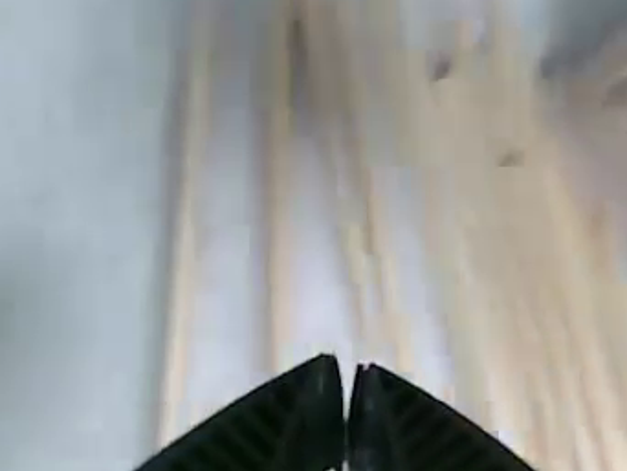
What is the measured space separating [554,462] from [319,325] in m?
0.069

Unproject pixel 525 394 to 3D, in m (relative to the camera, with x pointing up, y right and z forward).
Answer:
(-0.040, 0.053, 0.205)

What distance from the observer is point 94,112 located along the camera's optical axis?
0.665ft

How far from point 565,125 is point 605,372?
64mm

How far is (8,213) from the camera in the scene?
20.0cm

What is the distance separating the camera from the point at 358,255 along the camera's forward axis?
0.205 metres

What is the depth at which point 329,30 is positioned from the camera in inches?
8.16

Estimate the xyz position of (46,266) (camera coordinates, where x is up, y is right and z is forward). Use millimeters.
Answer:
(-7, -62, 200)

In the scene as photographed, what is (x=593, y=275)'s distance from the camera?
207 millimetres

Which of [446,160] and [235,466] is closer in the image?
[235,466]

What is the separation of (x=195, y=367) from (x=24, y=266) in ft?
0.150

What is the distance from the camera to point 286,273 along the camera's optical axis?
0.204 m

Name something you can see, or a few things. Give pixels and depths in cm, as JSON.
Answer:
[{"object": "spread chopsticks", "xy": [514, 292], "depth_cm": 20.6}]

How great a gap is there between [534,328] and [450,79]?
0.067 meters

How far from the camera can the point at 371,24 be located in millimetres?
208

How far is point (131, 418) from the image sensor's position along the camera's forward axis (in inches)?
7.85

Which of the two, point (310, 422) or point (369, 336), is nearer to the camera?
point (310, 422)
